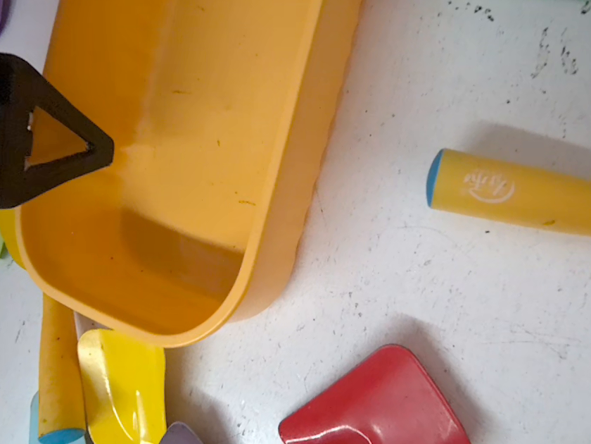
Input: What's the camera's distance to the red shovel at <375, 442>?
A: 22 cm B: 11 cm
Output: A
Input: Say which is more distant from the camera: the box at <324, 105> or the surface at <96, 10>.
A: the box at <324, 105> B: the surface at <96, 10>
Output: B
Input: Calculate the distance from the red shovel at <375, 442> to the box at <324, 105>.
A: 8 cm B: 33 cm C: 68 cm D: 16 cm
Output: D
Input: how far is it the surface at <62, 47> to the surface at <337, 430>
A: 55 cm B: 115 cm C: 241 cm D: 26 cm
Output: D
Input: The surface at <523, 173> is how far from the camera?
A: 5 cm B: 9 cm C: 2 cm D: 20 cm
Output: D
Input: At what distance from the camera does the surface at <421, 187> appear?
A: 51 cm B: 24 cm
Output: B
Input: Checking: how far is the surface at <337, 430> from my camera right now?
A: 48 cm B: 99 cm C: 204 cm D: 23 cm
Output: D
